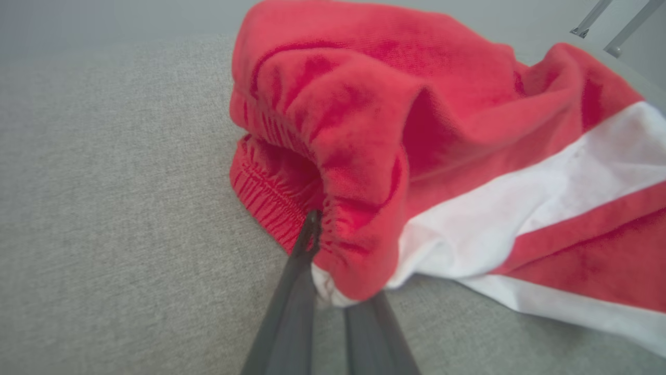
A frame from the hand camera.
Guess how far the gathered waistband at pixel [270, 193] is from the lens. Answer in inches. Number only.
4
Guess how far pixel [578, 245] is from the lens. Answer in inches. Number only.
4
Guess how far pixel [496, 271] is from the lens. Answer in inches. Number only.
5
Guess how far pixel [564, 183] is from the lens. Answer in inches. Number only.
5
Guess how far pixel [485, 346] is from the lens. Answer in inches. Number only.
4
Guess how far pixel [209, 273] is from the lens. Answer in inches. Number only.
4
